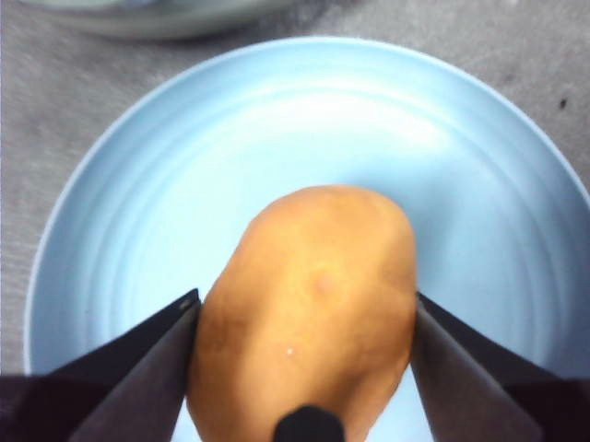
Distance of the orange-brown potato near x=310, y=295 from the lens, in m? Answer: ~0.100m
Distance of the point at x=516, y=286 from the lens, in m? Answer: ~0.155m
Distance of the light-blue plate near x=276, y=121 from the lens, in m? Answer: ~0.174m
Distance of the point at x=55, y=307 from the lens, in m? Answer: ~0.156m
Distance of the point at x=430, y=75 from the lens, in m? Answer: ~0.159m
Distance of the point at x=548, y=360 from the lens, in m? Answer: ~0.147m
